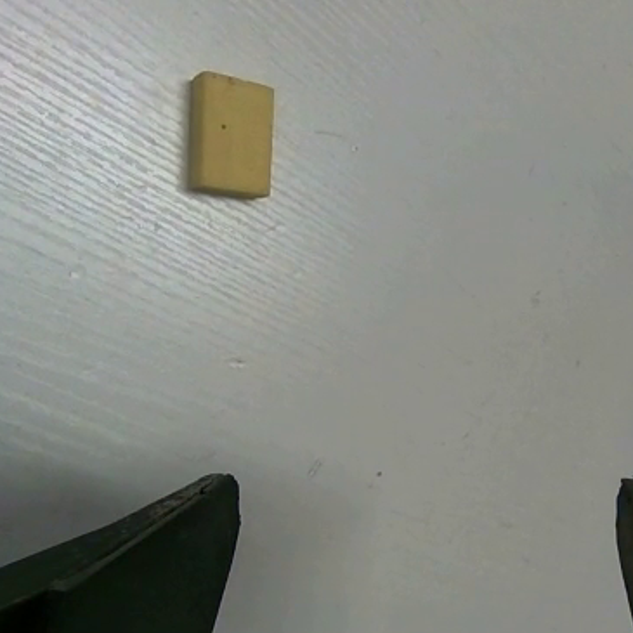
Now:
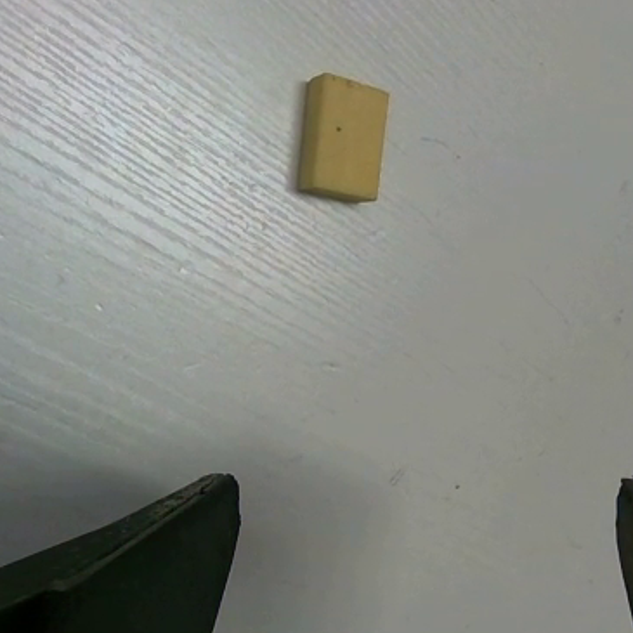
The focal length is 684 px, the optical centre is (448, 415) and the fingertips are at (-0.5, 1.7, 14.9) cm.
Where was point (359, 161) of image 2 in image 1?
[247, 157]
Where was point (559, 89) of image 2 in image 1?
[458, 77]
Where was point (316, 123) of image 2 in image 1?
[200, 122]
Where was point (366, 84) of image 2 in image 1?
[249, 80]
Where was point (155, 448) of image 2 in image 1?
[59, 454]
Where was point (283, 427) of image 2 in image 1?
[193, 425]
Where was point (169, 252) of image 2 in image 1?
[57, 257]
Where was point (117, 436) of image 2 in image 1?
[18, 443]
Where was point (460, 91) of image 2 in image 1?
[353, 82]
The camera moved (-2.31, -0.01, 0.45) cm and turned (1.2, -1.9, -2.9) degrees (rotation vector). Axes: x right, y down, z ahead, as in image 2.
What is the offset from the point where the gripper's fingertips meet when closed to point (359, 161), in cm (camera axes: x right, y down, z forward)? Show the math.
Same point in image 1: (247, 157)
Lens distortion: small
With the camera's turn undone = (247, 157) rotated by (-1.2, 1.9, 2.9) degrees = (286, 166)
Parallax in x = 286 − 359 = -73 px
Pixels from centre = 286 − 448 = -162 px
Depth = (focal length × move right − pixels from centre × move ahead) / parallax = (684 × (-2.31) − (-162) × 0.45) / (-73) = (-1580.04 − (-72.9)) / (-73) = -1507.14 / (-73) = 20.6 cm
Right of the camera = (x − centre x) × depth / focal length = (359 − 448) × 20.6 / 684 = -2.7 cm
Down from the camera = (y − centre y) × depth / focal length = (161 − 415) × 20.6 / 684 = -7.6 cm
From the fingertips = (right, down, depth) − fingertips = (-2.7, -7.6, 20.6) − (-0.5, 1.7, 14.9) = (-2.2, -9.3, 5.7) cm
Is that point where the fingertips would close? no
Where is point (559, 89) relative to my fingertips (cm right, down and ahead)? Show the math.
Same point in image 1: (458, 77)
Lens distortion: small
With the camera's turn undone = (458, 77) rotated by (-1.2, 1.9, 2.9) degrees = (497, 96)
Parallax in x = 497 − 559 = -62 px
Pixels from centre = 497 − 448 = 49 px
Depth = (focal length × move right − pixels from centre × move ahead) / parallax = (684 × (-2.31) − 49 × 0.45) / (-62) = (-1580.04 − 22.05) / (-62) = -1602.09 / (-62) = 25.8 cm
Right of the camera = (x − centre x) × depth / focal length = (559 − 448) × 25.8 / 684 = 4.2 cm
Down from the camera = (y − centre y) × depth / focal length = (89 − 415) × 25.8 / 684 = -12.3 cm
From the fingertips = (right, down, depth) − fingertips = (4.2, -12.3, 25.8) − (-0.5, 1.7, 14.9) = (4.7, -14.0, 10.9) cm
Is that point where the fingertips would close? no
